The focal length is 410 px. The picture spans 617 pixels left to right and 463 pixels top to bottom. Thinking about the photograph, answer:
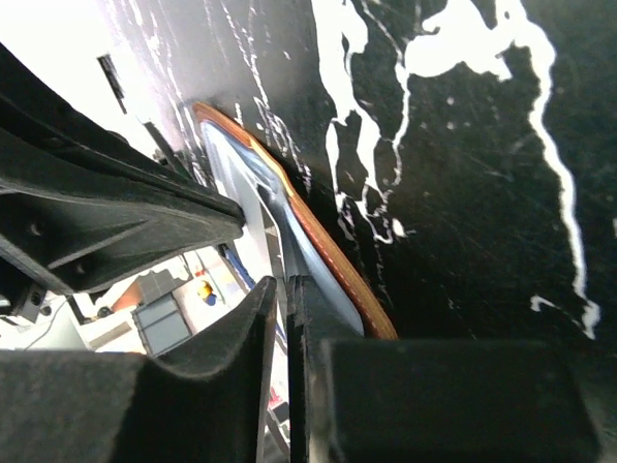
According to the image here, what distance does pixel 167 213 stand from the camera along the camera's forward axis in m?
0.163

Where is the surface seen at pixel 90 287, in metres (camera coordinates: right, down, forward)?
(-0.097, 0.025, 0.178)

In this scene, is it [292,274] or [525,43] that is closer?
[525,43]

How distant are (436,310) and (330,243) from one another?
0.034m

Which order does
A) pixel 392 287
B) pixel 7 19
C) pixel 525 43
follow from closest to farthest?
pixel 525 43
pixel 392 287
pixel 7 19

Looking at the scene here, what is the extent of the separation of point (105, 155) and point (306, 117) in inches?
3.57

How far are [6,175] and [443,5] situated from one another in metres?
0.135

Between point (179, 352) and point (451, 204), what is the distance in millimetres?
56

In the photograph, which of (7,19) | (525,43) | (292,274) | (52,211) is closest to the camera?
(525,43)

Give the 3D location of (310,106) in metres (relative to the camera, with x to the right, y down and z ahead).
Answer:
(0.001, -0.032, 0.104)

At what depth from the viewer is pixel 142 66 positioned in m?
0.310

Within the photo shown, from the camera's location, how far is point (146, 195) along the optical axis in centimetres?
15.6

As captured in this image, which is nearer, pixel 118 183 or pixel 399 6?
pixel 399 6

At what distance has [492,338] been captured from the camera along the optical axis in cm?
8.3

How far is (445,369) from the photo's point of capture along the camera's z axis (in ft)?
0.108

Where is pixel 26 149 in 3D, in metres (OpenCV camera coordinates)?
(-0.095, -0.028, 0.134)

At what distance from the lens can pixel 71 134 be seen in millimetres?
150

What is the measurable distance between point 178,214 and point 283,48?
0.288ft

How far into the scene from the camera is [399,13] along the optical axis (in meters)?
0.064

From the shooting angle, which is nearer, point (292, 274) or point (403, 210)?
point (403, 210)

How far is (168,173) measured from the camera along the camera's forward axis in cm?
16.9

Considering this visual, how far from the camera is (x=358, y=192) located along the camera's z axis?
0.103 metres
